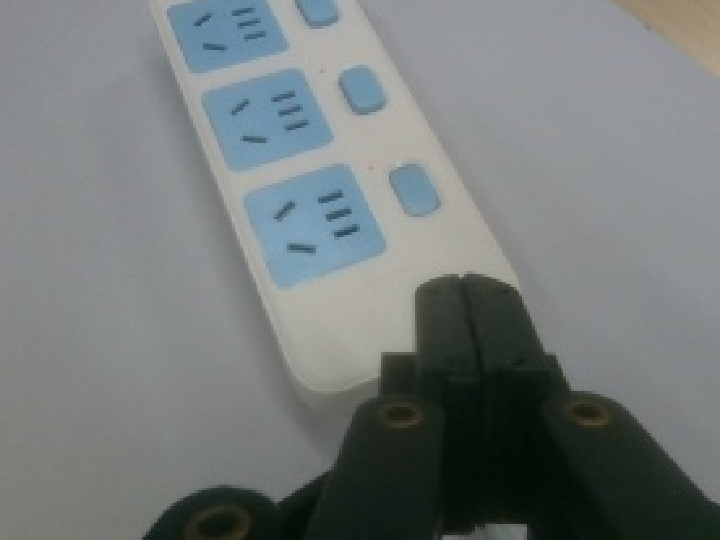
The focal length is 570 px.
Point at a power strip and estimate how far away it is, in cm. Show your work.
Position in the image: (303, 194)
Endpoints: (229, 210), (415, 103)
Size in the image = sqrt((415 - 229)^2 + (210 - 103)^2) = 215 px
Real size: about 7.1 cm
Depth = focal length * real size / size in the image = 570 * 7.1 / 215 = 18.8 cm
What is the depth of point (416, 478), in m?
0.061
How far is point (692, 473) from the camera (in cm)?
17.9
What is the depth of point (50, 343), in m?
0.177
